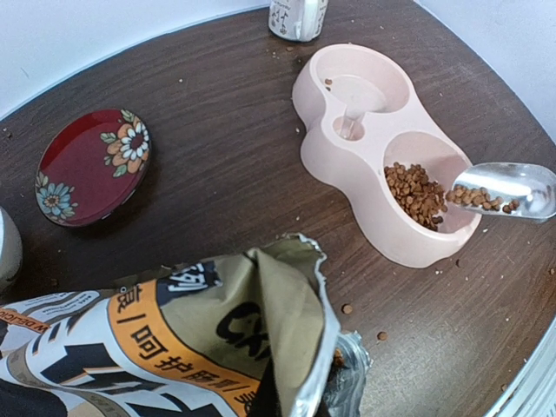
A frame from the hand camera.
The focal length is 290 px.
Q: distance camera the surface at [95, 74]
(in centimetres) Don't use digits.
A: Thirty-five centimetres.
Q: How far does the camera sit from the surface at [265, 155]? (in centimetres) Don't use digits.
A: Thirty-two centimetres.
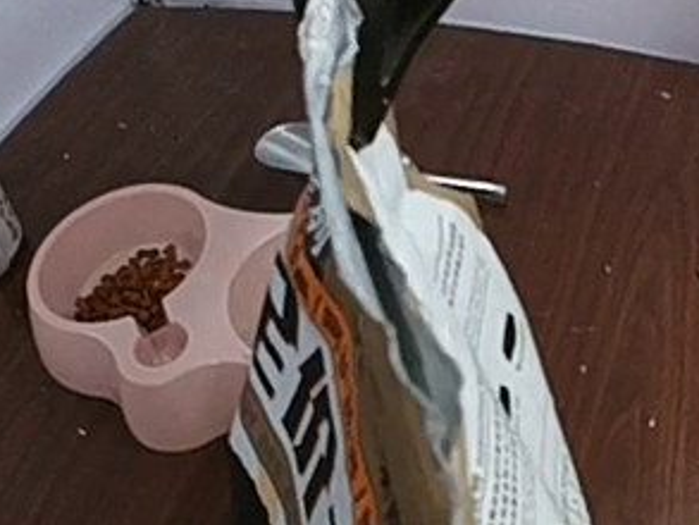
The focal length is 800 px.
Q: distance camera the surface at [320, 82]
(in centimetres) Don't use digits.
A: Seventeen centimetres.
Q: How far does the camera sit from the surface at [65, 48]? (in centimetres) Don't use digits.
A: Eighty-six centimetres.
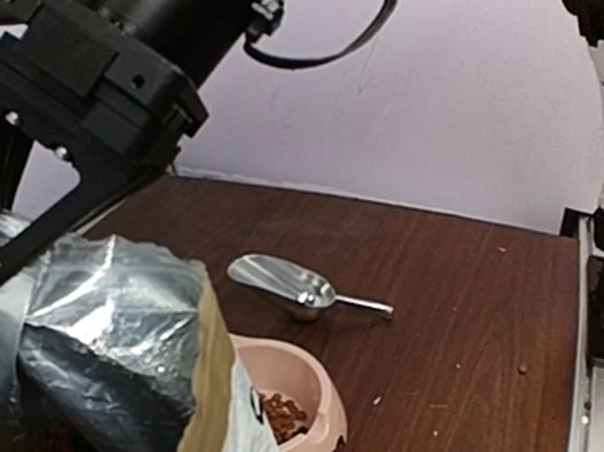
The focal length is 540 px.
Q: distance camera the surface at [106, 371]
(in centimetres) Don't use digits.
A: Eighteen centimetres.
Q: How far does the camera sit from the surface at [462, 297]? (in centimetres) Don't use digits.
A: Sixty centimetres.
